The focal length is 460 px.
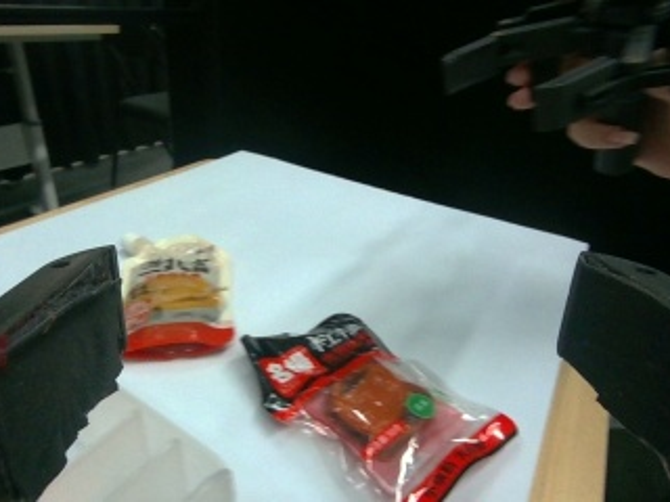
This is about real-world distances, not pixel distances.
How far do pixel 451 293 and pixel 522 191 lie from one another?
2.363 feet

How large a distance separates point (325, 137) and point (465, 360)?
43.52 inches

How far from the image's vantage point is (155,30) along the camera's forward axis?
4.821ft

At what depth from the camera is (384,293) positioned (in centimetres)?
41.1

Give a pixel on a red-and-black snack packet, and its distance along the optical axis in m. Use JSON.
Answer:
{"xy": [373, 402], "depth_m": 0.268}

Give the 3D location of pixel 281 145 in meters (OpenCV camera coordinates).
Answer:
(-0.177, -0.346, 1.481)

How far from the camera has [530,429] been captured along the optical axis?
11.58 inches

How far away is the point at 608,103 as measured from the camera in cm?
23.3

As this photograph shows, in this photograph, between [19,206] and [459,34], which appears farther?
[19,206]

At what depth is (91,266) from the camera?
0.077 metres

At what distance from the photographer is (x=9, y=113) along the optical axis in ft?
5.677

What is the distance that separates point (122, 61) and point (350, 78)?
5.099 feet

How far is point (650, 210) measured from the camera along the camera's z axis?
93.1cm

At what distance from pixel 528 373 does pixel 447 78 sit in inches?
8.52

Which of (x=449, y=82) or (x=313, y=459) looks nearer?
(x=313, y=459)

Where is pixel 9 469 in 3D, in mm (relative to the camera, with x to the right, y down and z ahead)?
(-42, 29, 56)

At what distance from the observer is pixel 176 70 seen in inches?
56.59

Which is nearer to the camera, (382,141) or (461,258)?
(461,258)
